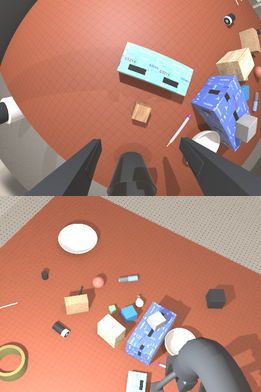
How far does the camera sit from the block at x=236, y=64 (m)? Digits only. 0.14
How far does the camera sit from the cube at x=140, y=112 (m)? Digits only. 0.19
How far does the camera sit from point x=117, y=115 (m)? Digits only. 0.22
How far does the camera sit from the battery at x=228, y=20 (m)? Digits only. 0.17
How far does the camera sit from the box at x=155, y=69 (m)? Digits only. 0.18
